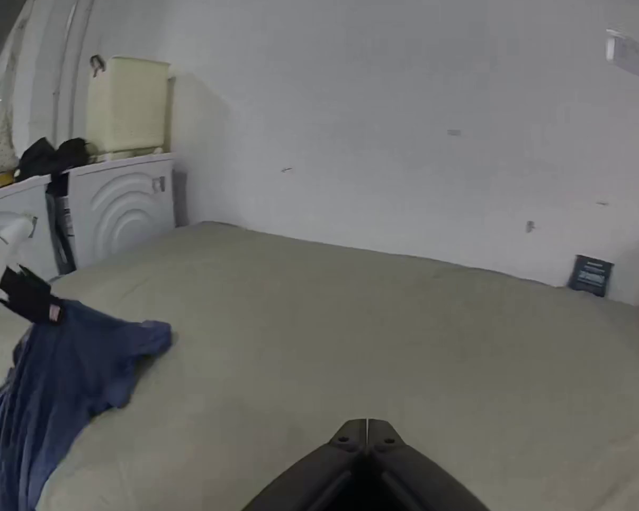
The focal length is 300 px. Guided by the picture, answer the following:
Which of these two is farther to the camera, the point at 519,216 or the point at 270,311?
the point at 519,216

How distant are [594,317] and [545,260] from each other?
33.5cm

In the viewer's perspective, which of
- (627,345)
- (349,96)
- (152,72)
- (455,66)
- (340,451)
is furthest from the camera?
(152,72)

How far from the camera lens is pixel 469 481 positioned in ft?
0.811

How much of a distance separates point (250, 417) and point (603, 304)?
1097 millimetres

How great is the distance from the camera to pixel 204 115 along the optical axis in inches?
53.35

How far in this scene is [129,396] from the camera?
0.370m

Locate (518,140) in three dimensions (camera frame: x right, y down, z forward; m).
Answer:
(0.662, -0.423, 0.840)

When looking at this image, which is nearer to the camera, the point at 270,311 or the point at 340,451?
the point at 340,451

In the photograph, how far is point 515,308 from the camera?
2.195 ft

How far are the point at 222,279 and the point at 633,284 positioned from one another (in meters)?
1.474

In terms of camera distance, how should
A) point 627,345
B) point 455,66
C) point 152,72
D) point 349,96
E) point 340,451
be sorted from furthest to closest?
point 152,72, point 349,96, point 455,66, point 627,345, point 340,451

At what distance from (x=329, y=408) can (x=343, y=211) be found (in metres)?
0.899

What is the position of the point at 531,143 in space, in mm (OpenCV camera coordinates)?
(706, -419, 820)

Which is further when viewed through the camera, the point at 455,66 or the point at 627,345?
the point at 455,66

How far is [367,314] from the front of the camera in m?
0.627

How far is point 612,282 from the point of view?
77.2 centimetres

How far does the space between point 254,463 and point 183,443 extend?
9.8 centimetres

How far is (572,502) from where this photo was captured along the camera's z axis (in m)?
0.179

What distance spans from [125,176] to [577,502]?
5.253 ft

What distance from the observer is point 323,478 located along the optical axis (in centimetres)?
6.6

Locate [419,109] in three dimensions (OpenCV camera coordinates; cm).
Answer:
(33.3, -53.5, 96.3)

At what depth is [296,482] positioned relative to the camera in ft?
0.211
